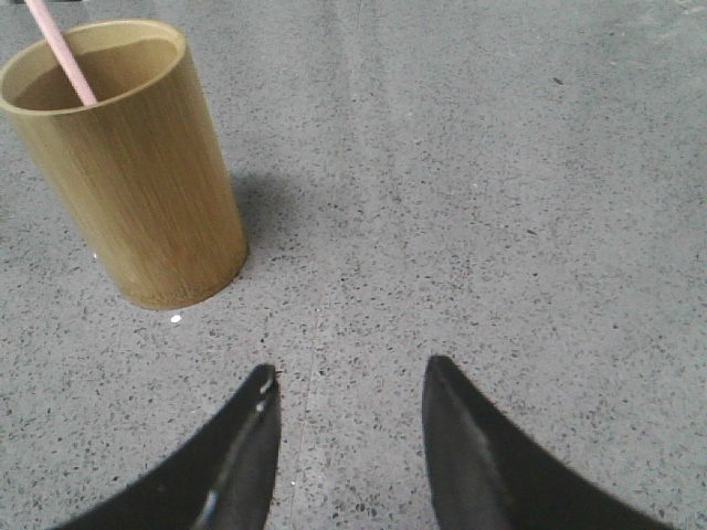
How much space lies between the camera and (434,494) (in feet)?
0.344

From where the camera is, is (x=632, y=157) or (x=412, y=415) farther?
(x=632, y=157)

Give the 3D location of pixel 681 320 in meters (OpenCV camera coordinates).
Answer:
(0.167, 0.034, 0.276)

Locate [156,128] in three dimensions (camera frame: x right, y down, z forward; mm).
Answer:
(-81, -52, 228)

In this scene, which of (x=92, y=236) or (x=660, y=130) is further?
(x=660, y=130)

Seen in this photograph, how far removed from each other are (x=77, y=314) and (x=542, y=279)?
25.9cm

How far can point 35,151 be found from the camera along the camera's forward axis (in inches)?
8.96

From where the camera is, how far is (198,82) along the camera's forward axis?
0.835ft

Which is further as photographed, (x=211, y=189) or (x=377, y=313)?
(x=377, y=313)

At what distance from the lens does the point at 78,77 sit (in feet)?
0.842

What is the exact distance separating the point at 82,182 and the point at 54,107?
0.180 ft

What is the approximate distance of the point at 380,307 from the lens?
0.295 meters

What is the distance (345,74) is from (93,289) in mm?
270

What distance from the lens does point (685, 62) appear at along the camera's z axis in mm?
440

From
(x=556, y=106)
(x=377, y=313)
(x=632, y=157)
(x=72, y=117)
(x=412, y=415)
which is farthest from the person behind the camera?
(x=556, y=106)

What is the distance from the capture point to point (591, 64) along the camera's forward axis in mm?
447

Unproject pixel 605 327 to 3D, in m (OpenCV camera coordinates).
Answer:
(0.129, 0.038, 0.276)

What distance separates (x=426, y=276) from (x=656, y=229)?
0.138 m

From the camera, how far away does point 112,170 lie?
22.9 centimetres

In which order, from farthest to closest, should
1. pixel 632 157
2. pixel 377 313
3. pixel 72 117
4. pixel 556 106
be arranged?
pixel 556 106 → pixel 632 157 → pixel 377 313 → pixel 72 117

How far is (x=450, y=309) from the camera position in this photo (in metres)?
0.291

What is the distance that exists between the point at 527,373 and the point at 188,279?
0.179 meters

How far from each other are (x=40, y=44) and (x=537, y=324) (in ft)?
0.901
